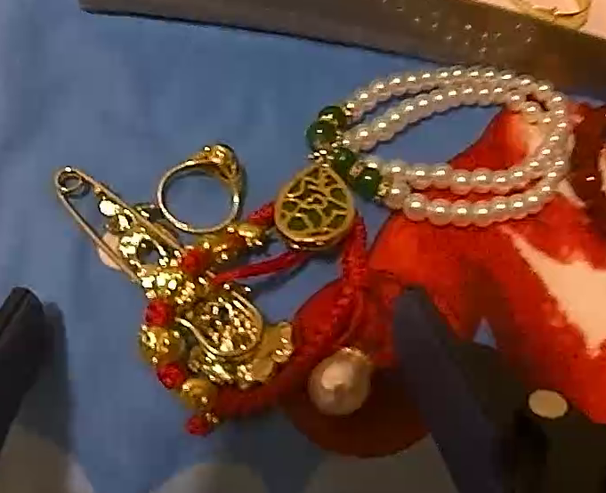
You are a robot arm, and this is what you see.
is the gold-and-red charm seen at 214,327 further away than 0.27 meters from cam
Yes or no?
no

which one is more distant point 47,367 or point 31,82
Point 31,82 is deeper.

Depth estimate for point 361,206, please.
About 0.155 meters from the camera.

What depth does the camera see point 191,305 at?
Approximately 0.118 meters.

Give me the depth of point 144,322.
It's roughly 0.123 meters from the lens.

distance from camera to point 314,416?
Estimated at 0.123 meters.

